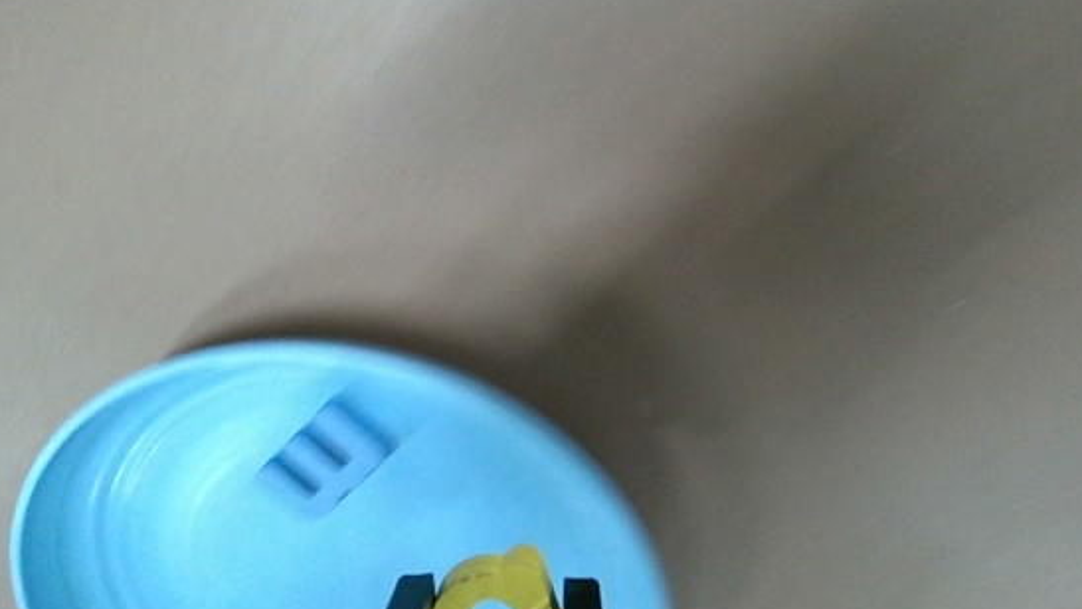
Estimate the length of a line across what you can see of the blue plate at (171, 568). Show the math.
True size ≈ 17.7 cm
Edges: (12, 554), (607, 482)
Size in the image = √((607 − 12)² + (554 − 482)²) = 599 px
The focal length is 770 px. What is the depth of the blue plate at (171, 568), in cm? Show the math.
Distance from the camera = focal length × true size ÷ size in the image = 770 × 17.7 ÷ 599 = 22.8 cm
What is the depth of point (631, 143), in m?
0.19
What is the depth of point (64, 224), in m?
0.21
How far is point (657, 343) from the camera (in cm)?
21.4
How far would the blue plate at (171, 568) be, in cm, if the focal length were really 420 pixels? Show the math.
Distance from the camera = focal length × true size ÷ size in the image = 420 × 17.7 ÷ 599 = 12.4 cm
